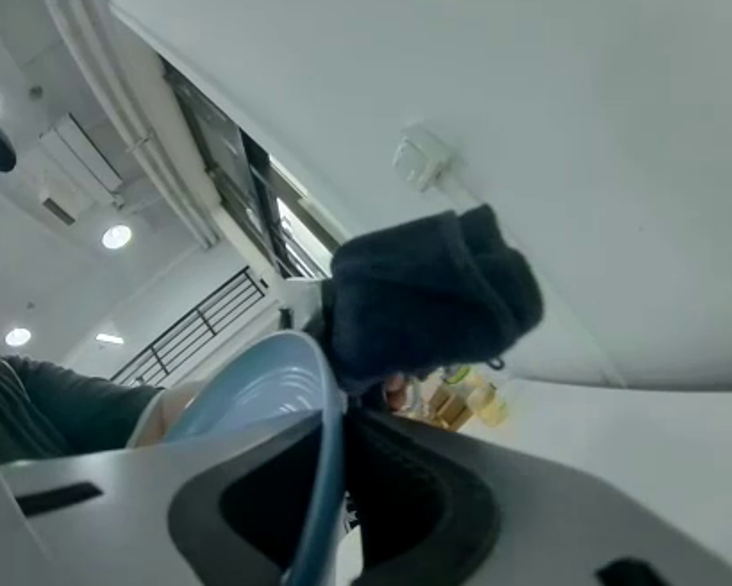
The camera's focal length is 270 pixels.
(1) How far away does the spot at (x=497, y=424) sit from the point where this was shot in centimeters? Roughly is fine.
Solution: 54
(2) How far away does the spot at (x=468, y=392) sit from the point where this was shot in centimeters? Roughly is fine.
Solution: 55
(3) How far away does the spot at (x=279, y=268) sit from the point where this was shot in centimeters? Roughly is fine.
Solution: 398
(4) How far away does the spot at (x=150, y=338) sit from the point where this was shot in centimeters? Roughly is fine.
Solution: 424
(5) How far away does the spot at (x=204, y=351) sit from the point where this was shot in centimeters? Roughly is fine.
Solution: 467
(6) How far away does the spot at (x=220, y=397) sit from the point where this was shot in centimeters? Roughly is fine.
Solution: 18
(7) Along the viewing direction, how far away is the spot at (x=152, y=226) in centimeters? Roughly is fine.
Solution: 417
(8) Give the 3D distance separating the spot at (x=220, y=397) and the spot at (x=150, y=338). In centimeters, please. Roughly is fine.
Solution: 574
